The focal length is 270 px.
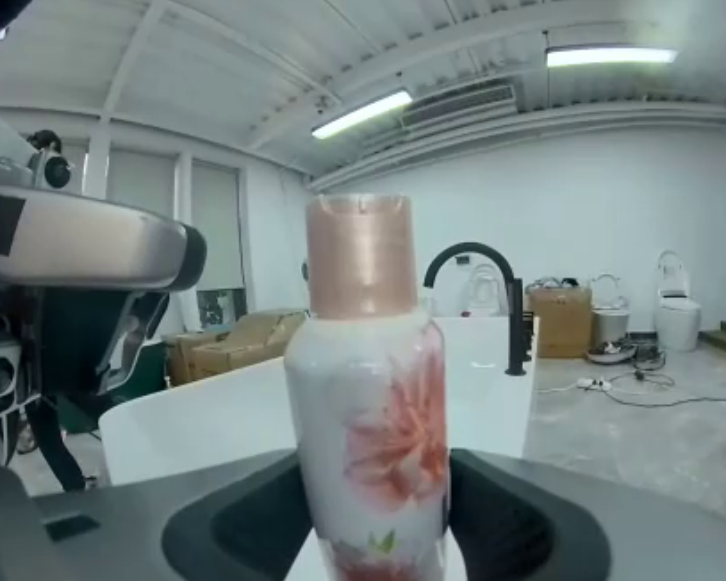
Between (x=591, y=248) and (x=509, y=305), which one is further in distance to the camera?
(x=591, y=248)

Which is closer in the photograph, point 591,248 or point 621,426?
point 621,426

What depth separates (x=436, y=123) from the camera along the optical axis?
2903mm

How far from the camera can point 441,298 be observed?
11.932ft

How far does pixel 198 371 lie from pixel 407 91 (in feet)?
10.073

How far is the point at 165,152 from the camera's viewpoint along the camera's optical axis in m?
2.648

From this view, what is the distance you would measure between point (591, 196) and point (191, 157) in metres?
4.773

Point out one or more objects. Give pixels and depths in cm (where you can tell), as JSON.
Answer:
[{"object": "bathtub", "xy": [207, 405], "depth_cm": 51.3}, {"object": "bottle", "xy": [375, 423]}]

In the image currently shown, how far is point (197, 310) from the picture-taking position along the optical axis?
9.337 ft

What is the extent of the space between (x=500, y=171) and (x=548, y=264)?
4.322 feet

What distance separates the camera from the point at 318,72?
2316 millimetres

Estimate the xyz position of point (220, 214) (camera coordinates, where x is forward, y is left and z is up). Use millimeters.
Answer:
(3306, 1858, 1009)

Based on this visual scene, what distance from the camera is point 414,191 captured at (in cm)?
374.7

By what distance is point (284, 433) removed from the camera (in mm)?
384

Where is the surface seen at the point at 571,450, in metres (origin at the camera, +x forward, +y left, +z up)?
(0.941, -0.986, -0.740)

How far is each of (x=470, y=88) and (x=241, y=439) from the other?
3372 mm

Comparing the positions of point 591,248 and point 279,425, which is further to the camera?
point 591,248

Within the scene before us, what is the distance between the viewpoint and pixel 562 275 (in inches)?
108.92
